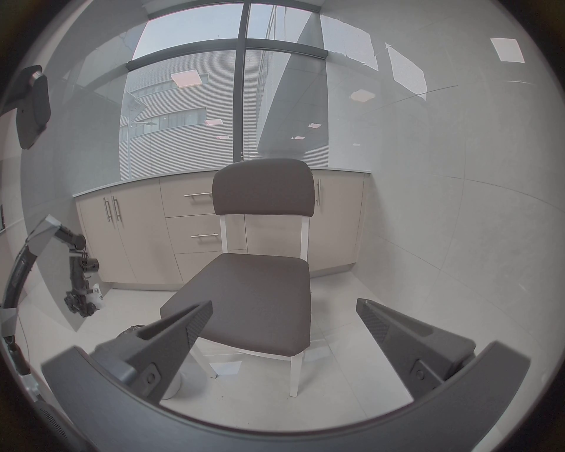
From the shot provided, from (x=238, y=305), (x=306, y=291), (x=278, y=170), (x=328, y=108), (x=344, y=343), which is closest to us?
(x=238, y=305)

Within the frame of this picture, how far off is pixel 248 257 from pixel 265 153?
3.112 ft

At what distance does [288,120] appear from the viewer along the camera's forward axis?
1147mm

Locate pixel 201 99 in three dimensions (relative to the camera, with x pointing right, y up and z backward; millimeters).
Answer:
(-642, 1017, -908)

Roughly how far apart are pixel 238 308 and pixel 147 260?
0.861 metres

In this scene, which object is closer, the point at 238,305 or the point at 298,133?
the point at 238,305

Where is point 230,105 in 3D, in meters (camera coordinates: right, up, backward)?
(-0.406, 0.956, -0.975)

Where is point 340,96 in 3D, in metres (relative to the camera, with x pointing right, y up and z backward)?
(0.490, 1.079, -0.984)

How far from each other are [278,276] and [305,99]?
4.836 feet

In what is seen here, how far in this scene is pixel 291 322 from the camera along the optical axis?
281mm

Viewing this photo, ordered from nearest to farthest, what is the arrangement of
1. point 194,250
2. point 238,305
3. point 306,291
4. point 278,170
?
point 238,305 < point 306,291 < point 278,170 < point 194,250

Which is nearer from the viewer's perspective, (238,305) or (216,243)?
(238,305)

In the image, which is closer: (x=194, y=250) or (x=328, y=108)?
(x=194, y=250)

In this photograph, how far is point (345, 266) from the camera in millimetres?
1154

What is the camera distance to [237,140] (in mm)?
1056

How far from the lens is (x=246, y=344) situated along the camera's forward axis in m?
0.237

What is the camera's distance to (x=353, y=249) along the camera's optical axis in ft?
3.400

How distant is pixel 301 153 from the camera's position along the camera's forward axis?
50.54 inches

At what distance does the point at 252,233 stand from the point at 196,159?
2.671ft

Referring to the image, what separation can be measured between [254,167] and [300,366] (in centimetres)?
61.2

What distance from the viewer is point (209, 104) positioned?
937 mm

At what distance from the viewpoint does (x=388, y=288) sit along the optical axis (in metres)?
0.772

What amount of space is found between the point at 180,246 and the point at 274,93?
1.360 metres
